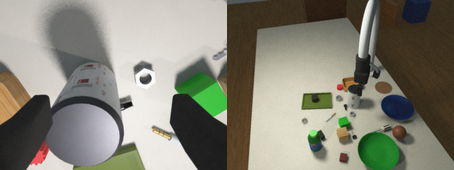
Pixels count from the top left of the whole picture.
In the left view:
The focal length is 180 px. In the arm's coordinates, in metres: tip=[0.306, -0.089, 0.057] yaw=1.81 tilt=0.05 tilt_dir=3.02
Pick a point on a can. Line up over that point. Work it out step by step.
Can: pixel (87, 118)
Going straight down, the gripper lands at: (108, 58)
Error right in the image ≈ -0.017 m
Error up in the image ≈ -0.020 m
Image right, in the arm's axes = (cos(yaw), sin(yaw)) = (cos(1.81), sin(1.81)) = (-0.237, 0.972)
Image up, in the arm's axes = (-sin(yaw), cos(yaw)) = (-0.972, -0.237)
Move = error right × image right + error up × image up = -0.017 × (-0.237, 0.972) + (-0.020) × (-0.972, -0.237) = (0.023, -0.012) m
Goal = tip + move = (0.306, -0.089) + (0.023, -0.012) = (0.329, -0.101) m
Distance to move = √(0.023² + (-0.012)²) = 0.026 m
Lined up to begin with (within 0.02 m)? 0.026 ≥ 0.02, so no
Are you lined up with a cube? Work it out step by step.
Cube: pixel (205, 93)
Going straight down, the gripper lands at: (108, 58)
Error right in the image ≈ 0.117 m
Error up in the image ≈ -0.037 m
Image right, in the arm's axes = (cos(yaw), sin(yaw)) = (cos(1.81), sin(1.81)) = (-0.237, 0.972)
Image up, in the arm's axes = (-sin(yaw), cos(yaw)) = (-0.972, -0.237)
Move = error right × image right + error up × image up = 0.117 × (-0.237, 0.972) + (-0.037) × (-0.972, -0.237) = (0.008, 0.122) m
Goal = tip + move = (0.306, -0.089) + (0.008, 0.122) = (0.314, 0.033) m
Distance to move = √(0.008² + 0.122²) = 0.122 m
Lined up (within 0.02 m)? 0.122 ≥ 0.02, so no
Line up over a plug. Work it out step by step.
Plug: pixel (169, 137)
Going straight down, the gripper lands at: (108, 58)
Error right in the image ≈ 0.092 m
Error up in the image ≈ -0.122 m
Image right, in the arm's axes = (cos(yaw), sin(yaw)) = (cos(1.81), sin(1.81)) = (-0.237, 0.972)
Image up, in the arm's axes = (-sin(yaw), cos(yaw)) = (-0.972, -0.237)
Move = error right × image right + error up × image up = 0.092 × (-0.237, 0.972) + (-0.122) × (-0.972, -0.237) = (0.097, 0.118) m
Goal = tip + move = (0.306, -0.089) + (0.097, 0.118) = (0.403, 0.029) m
Distance to move = √(0.097² + 0.118²) = 0.153 m
Lined up to begin with (within 0.02 m)? 0.153 ≥ 0.02, so no
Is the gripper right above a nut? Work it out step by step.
Nut: pixel (148, 81)
Going straight down, the gripper lands at: (108, 58)
Error right in the image ≈ 0.055 m
Error up in the image ≈ -0.031 m
Image right, in the arm's axes = (cos(yaw), sin(yaw)) = (cos(1.81), sin(1.81)) = (-0.237, 0.972)
Image up, in the arm's axes = (-sin(yaw), cos(yaw)) = (-0.972, -0.237)
Move = error right × image right + error up × image up = 0.055 × (-0.237, 0.972) + (-0.031) × (-0.972, -0.237) = (0.017, 0.061) m
Goal = tip + move = (0.306, -0.089) + (0.017, 0.061) = (0.323, -0.028) m
Distance to move = √(0.017² + 0.061²) = 0.063 m
Lined up (within 0.02 m)? 0.063 ≥ 0.02, so no
